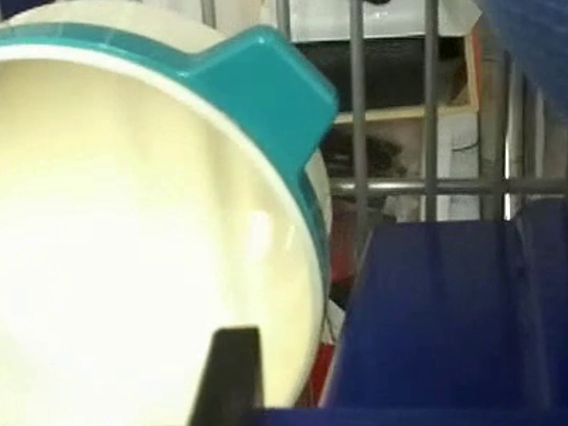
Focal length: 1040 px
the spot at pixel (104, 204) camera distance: 12 inches
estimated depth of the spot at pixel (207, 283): 12 inches
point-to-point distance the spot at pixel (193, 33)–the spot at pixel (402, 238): 3 inches
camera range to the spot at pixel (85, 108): 12 inches
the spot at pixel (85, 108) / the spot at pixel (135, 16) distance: 2 inches
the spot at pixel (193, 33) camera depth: 10 inches
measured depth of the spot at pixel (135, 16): 10 inches
